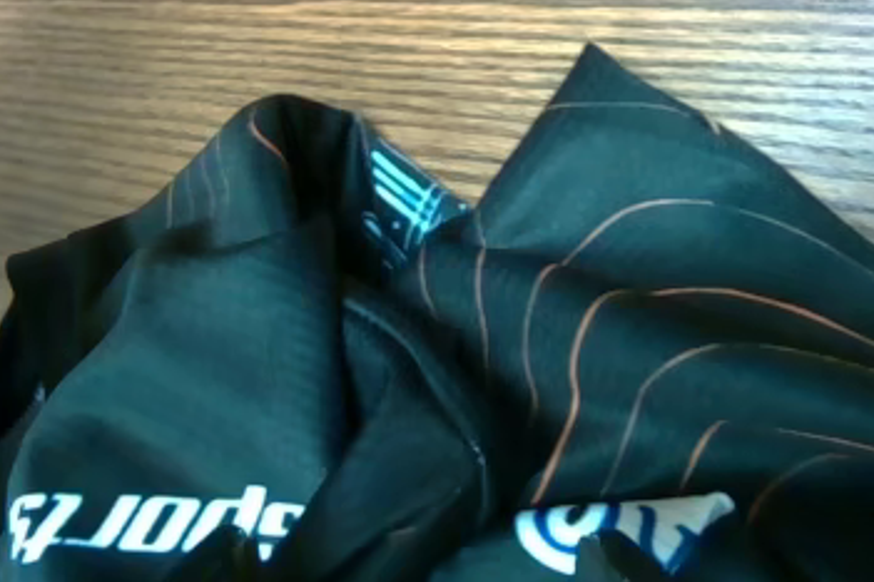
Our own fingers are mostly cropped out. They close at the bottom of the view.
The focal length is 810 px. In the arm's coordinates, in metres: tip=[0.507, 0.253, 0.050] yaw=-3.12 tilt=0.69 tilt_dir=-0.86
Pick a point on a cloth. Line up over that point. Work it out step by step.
Cloth: at (573, 453)
Where the gripper would land: (481, 536)
Gap right in the picture ≈ 0.008 m
Gap up in the picture ≈ 0.010 m
Picture right, in the arm's axes = (cos(yaw), sin(yaw)) = (cos(-3.12), sin(-3.12)) = (-1.000, -0.022)
Picture up, in the arm's axes = (-sin(yaw), cos(yaw)) = (0.022, -1.000)
Move = gap right × picture right + gap up × picture up = 0.008 × (-1.000, -0.022) + 0.010 × (0.022, -1.000) = (-0.008, -0.010) m
Goal = tip + move = (0.507, 0.253) + (-0.008, -0.010) = (0.499, 0.243) m
Distance to move = √((-0.008)² + (-0.010)²) = 0.013 m
Lined up already (within 0.02 m)? 0.013 < 0.02, so yes
